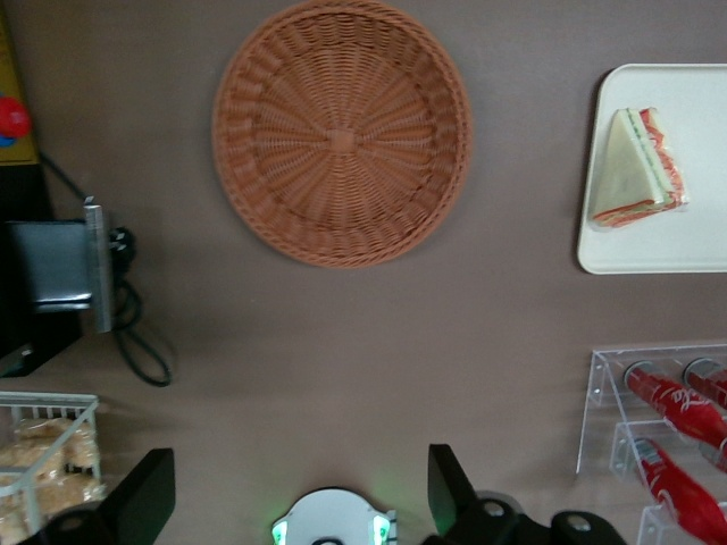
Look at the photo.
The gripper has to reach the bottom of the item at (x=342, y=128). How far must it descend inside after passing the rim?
4.3 cm
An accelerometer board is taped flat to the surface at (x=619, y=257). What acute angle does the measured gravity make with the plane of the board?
90°
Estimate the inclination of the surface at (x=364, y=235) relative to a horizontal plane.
40°
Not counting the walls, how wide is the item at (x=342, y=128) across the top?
27.8 cm
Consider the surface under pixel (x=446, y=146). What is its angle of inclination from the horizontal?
48°
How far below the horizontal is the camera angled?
75°
